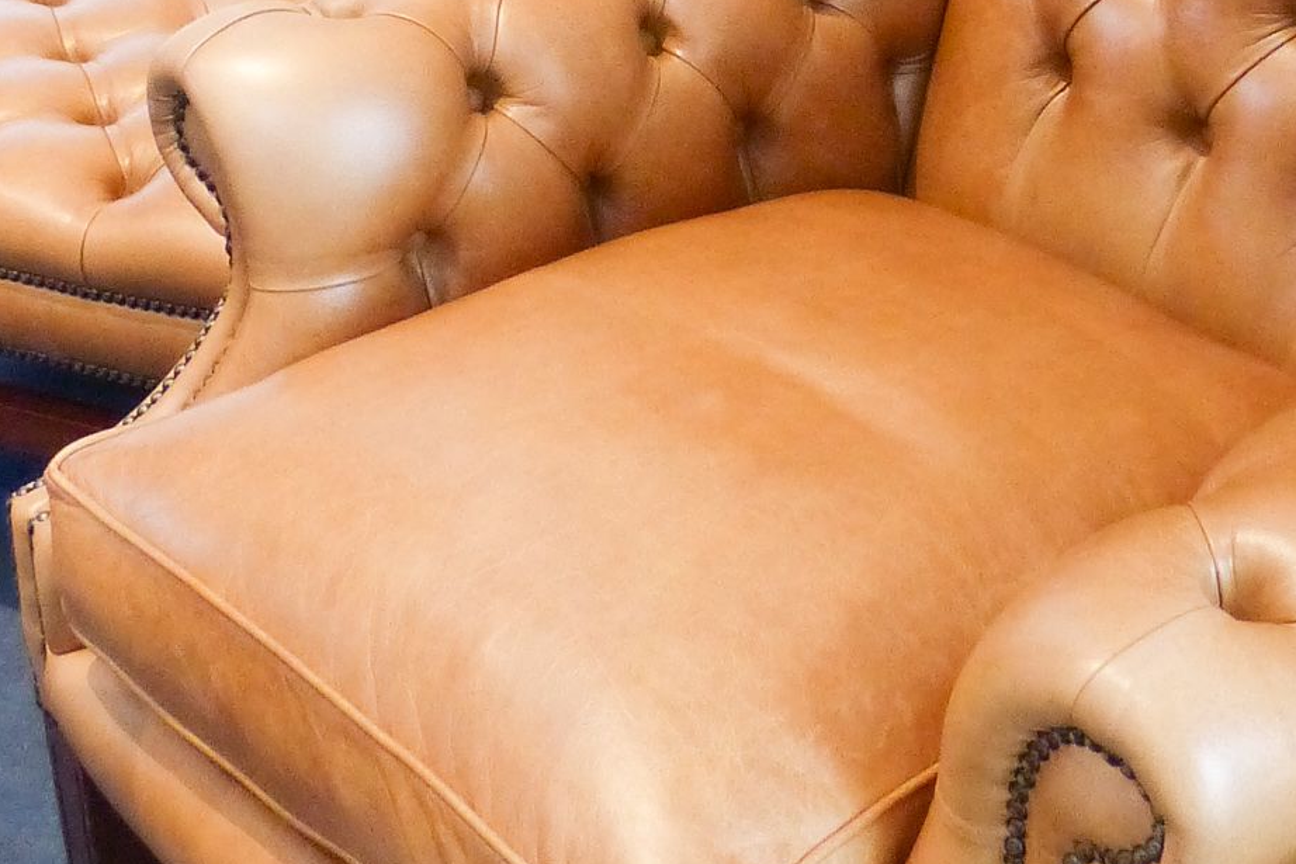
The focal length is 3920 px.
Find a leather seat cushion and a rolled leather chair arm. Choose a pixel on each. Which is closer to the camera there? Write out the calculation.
Leather seat cushion: at (638, 592), depth: about 169.5 cm
Rolled leather chair arm: at (1144, 825), depth: about 150.2 cm
Depths: 150.2 < 169.5
Closer: rolled leather chair arm
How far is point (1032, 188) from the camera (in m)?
2.10
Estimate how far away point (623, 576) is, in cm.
170.3
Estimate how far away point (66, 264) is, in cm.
231.7
